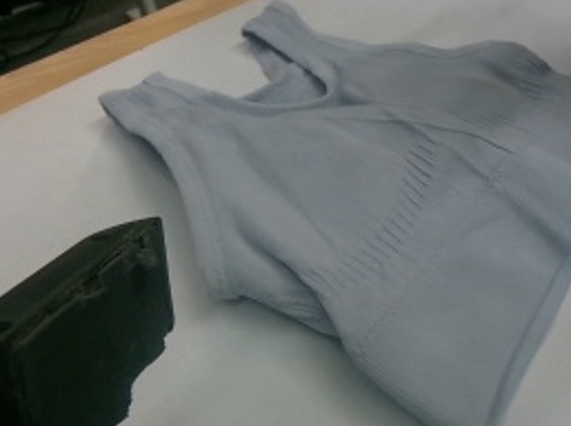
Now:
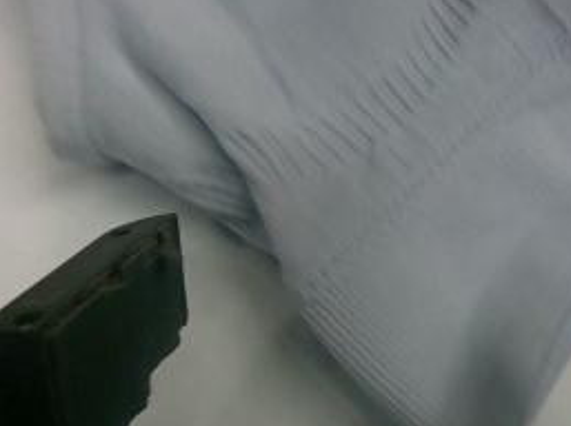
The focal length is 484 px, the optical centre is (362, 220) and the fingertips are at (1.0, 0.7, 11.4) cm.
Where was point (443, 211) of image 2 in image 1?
[428, 297]
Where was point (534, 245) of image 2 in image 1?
[488, 309]
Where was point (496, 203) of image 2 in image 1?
[460, 288]
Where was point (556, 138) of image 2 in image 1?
[493, 244]
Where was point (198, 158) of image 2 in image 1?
[289, 288]
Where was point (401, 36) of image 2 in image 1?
[389, 200]
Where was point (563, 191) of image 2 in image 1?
[502, 275]
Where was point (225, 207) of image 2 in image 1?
[305, 313]
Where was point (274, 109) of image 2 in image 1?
[325, 254]
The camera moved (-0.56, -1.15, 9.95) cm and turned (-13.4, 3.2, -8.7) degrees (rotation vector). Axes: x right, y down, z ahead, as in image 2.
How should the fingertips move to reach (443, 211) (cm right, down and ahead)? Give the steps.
In image 1: (428, 297)
Lens distortion: small
Without the rotation = (428, 297) rotated by (13.4, -3.2, 8.7) degrees = (396, 190)
Shift in x = 396 - 443 = -47 px
Pixels from centre = 396 - 362 = 34 px
Depth = (focal length * move right - pixels from centre * move ahead) / shift = (484 * (-0.56) - 34 * 9.95) / (-47) = (-271.04 - 338.3) / (-47) = -609.34 / (-47) = 13.0 cm
Right of the camera = (x - centre x) * depth / focal length = (443 - 362) * 13.0 / 484 = 2.2 cm
Down from the camera = (y - centre y) * depth / focal length = (211 - 220) * 13.0 / 484 = -0.2 cm
From the fingertips = (right, down, depth) - fingertips = (2.2, -0.2, 13.0) - (1.0, 0.7, 11.4) = (1.2, -0.9, 1.6) cm
Between the fingers? no
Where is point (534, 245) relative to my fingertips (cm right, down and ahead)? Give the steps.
In image 1: (488, 309)
Lens distortion: small
Without the rotation = (488, 309) rotated by (13.4, -3.2, 8.7) degrees = (451, 210)
Shift in x = 451 - 534 = -83 px
Pixels from centre = 451 - 362 = 89 px
Depth = (focal length * move right - pixels from centre * move ahead) / shift = (484 * (-0.56) - 89 * 9.95) / (-83) = (-271.04 - 885.55) / (-83) = -1156.59 / (-83) = 13.9 cm
Right of the camera = (x - centre x) * depth / focal length = (534 - 362) * 13.9 / 484 = 4.9 cm
Down from the camera = (y - centre y) * depth / focal length = (245 - 220) * 13.9 / 484 = 0.7 cm
From the fingertips = (right, down, depth) - fingertips = (4.9, 0.7, 13.9) - (1.0, 0.7, 11.4) = (3.9, 0.0, 2.5) cm
Between the fingers? no
